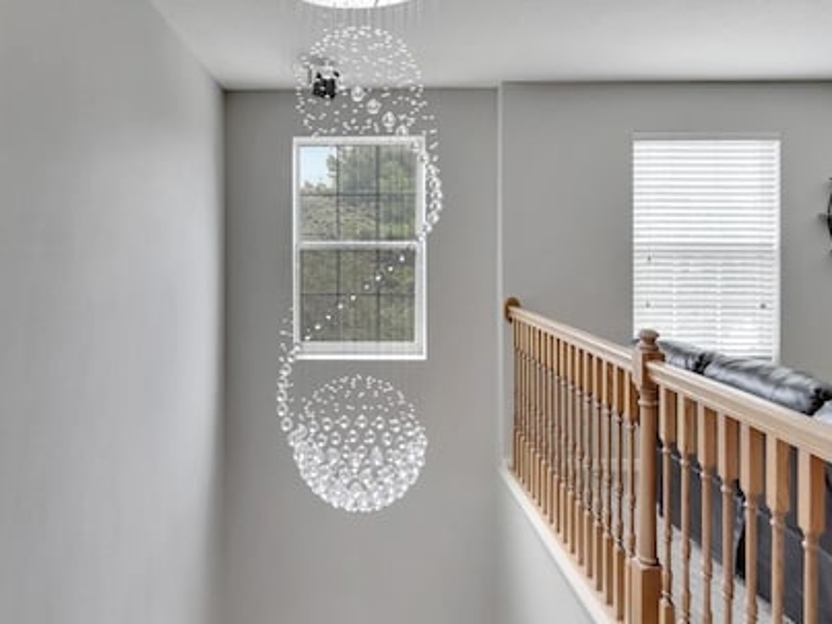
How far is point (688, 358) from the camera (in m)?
3.82
